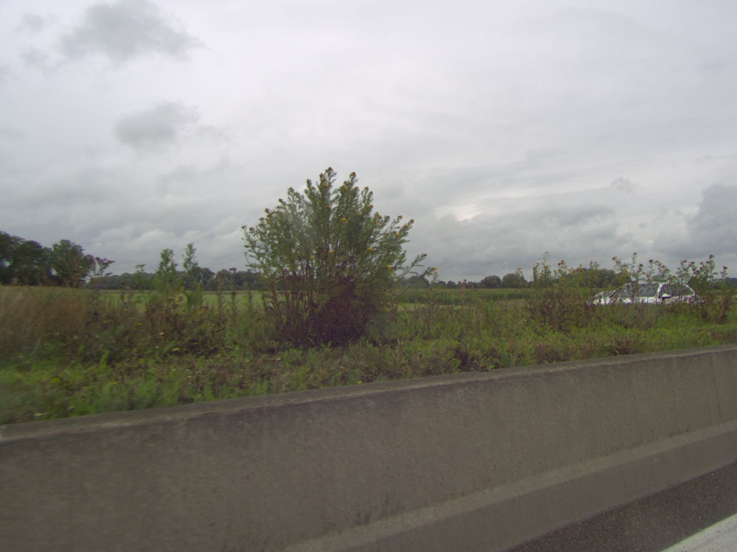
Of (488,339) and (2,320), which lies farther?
(488,339)

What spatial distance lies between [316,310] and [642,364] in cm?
272

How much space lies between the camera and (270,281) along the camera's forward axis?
499cm

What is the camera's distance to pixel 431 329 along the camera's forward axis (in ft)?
15.4

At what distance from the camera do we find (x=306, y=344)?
4.10 metres

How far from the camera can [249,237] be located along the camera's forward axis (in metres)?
4.31

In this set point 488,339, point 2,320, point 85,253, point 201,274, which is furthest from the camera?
point 488,339

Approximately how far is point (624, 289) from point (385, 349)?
16.5 ft

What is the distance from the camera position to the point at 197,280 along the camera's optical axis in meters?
3.79

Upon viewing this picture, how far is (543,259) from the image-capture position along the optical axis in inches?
260

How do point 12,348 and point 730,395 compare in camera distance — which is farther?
point 730,395

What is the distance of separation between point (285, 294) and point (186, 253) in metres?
0.97

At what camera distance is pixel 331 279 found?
4.15 metres

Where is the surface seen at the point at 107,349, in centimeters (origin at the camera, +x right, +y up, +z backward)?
(-187, -51, -330)

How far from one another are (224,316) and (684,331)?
519cm

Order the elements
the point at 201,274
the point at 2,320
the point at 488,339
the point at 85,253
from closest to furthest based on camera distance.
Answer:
the point at 2,320, the point at 85,253, the point at 201,274, the point at 488,339

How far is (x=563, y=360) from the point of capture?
10.7 feet

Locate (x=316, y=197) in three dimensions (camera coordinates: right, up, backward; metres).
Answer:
(-0.49, 0.71, -4.34)

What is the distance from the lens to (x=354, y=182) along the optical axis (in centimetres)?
437

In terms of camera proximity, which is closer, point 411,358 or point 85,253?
point 411,358

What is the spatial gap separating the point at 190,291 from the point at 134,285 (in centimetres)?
62

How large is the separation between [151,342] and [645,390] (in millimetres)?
3866

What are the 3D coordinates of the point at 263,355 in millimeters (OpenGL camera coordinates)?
(-813, -591, -3575)
